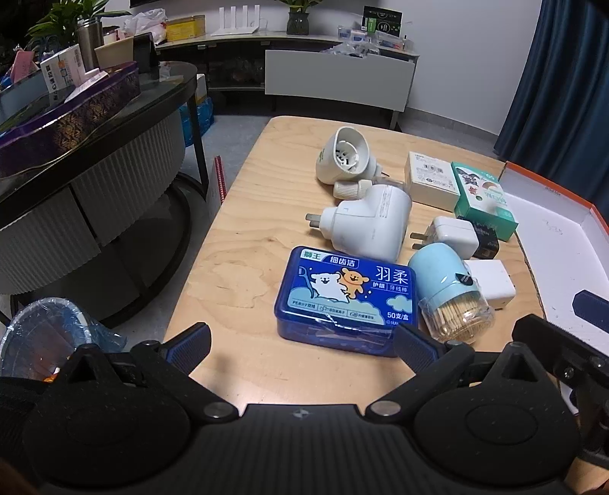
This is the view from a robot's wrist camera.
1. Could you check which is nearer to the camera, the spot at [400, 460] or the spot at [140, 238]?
The spot at [400, 460].
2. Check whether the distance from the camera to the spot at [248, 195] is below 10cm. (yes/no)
No.
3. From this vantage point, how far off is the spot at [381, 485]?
3.9cm.
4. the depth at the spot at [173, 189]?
81.8cm.
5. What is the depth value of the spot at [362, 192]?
23.6cm.
